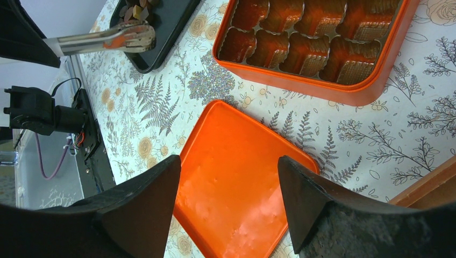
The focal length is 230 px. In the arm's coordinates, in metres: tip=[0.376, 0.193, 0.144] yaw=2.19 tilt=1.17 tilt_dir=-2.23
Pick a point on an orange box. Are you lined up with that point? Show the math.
Orange box: pixel (352, 88)
Spot straight below the gripper: (300, 168)
Gap right in the picture ≈ 0.067 m
Gap up in the picture ≈ 0.061 m
Picture right, in the arm's axes = (cos(yaw), sin(yaw)) = (cos(2.19), sin(2.19)) = (-0.580, 0.814)
Picture up, in the arm's axes = (-sin(yaw), cos(yaw)) = (-0.814, -0.580)
Move = gap right × picture right + gap up × picture up = 0.067 × (-0.580, 0.814) + 0.061 × (-0.814, -0.580) = (-0.089, 0.019) m
Goal = tip + move = (0.376, 0.193) + (-0.089, 0.019) = (0.287, 0.212) m
Length of the move = √((-0.089)² + 0.019²) = 0.091 m
Lined up (within 0.02 m)? 0.091 ≥ 0.02, so no
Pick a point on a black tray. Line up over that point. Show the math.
Black tray: pixel (173, 11)
Spot straight below the gripper: (300, 168)
Gap right in the picture ≈ -0.223 m
Gap up in the picture ≈ 0.305 m
Picture right, in the arm's axes = (cos(yaw), sin(yaw)) = (cos(2.19), sin(2.19)) = (-0.580, 0.814)
Picture up, in the arm's axes = (-sin(yaw), cos(yaw)) = (-0.814, -0.580)
Move = gap right × picture right + gap up × picture up = -0.223 × (-0.580, 0.814) + 0.305 × (-0.814, -0.580) = (-0.119, -0.358) m
Goal = tip + move = (0.376, 0.193) + (-0.119, -0.358) = (0.257, -0.165) m
Length of the move = √((-0.119)² + (-0.358)²) = 0.377 m
Lined up already (within 0.02 m)? 0.377 ≥ 0.02, so no
